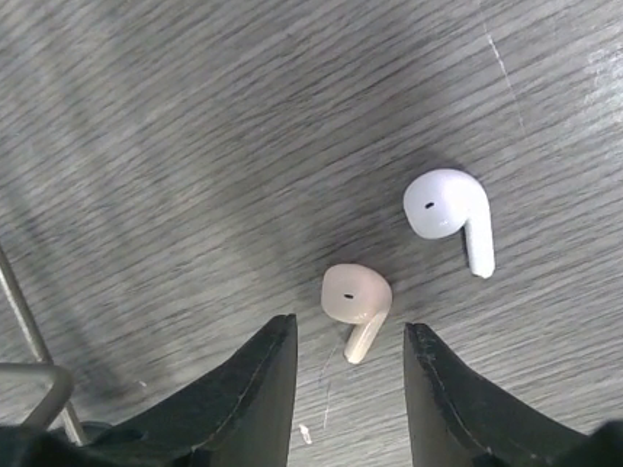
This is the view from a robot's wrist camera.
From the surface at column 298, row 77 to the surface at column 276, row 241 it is forty-three millimetres.
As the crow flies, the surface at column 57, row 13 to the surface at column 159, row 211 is fifty millimetres.
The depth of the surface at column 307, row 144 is one hundred thirty-seven millimetres.
